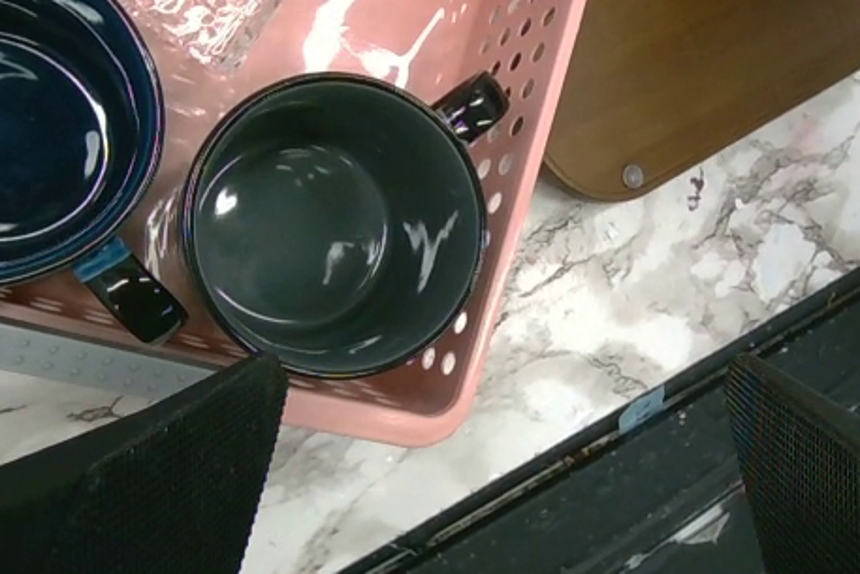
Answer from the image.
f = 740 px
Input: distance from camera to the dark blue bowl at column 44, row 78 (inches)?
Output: ~9.4 in
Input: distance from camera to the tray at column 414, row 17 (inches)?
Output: ~12.7 in
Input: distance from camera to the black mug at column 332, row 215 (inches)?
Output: ~11.4 in
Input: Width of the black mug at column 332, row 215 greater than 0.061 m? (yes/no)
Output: yes
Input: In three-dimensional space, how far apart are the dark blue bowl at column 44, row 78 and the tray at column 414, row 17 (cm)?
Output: ~14.5 cm
